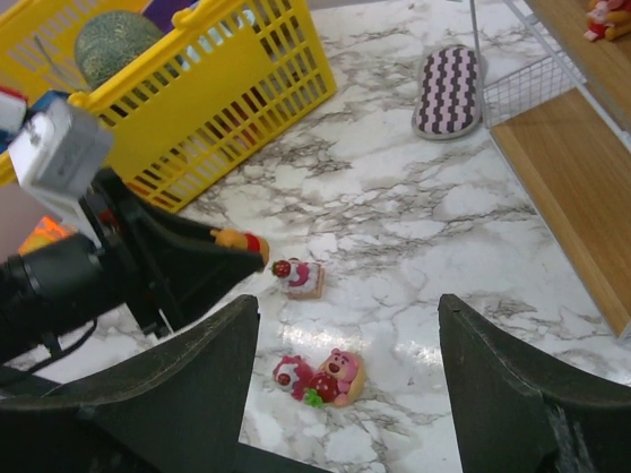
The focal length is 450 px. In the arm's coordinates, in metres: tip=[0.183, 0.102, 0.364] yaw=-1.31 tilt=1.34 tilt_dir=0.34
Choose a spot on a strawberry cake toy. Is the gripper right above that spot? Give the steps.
Strawberry cake toy: at (300, 277)
Spot straight below the gripper: (474, 411)
Offset right in the picture: about -0.181 m
Offset up in the picture: about 0.155 m
Picture right, in the arm's axes = (cos(yaw), sin(yaw)) = (cos(-1.31), sin(-1.31)) = (0.258, -0.966)
Picture up, in the arm's axes = (-sin(yaw), cos(yaw)) = (0.966, 0.258)
Move = offset right * picture right + offset up * picture up = -0.181 * (0.258, -0.966) + 0.155 * (0.966, 0.258) = (0.103, 0.215) m
New position = tip + move = (0.183, 0.102) + (0.103, 0.215) = (0.286, 0.317) m
Distance to move = sqrt(0.103^2 + 0.215^2) = 0.238 m
Lined up (within 0.02 m)? 0.238 >= 0.02, so no
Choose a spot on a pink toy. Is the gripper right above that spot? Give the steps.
Pink toy: at (292, 373)
Spot straight below the gripper: (474, 411)
Offset right in the picture: about -0.181 m
Offset up in the picture: about 0.041 m
Picture right, in the arm's axes = (cos(yaw), sin(yaw)) = (cos(-1.31), sin(-1.31)) = (0.258, -0.966)
Picture up, in the arm's axes = (-sin(yaw), cos(yaw)) = (0.966, 0.258)
Move = offset right * picture right + offset up * picture up = -0.181 * (0.258, -0.966) + 0.041 * (0.966, 0.258) = (-0.007, 0.185) m
New position = tip + move = (0.183, 0.102) + (-0.007, 0.185) = (0.176, 0.287) m
Distance to move = sqrt((-0.007)^2 + 0.185^2) = 0.185 m
Lined up (within 0.02 m)? 0.185 >= 0.02, so no
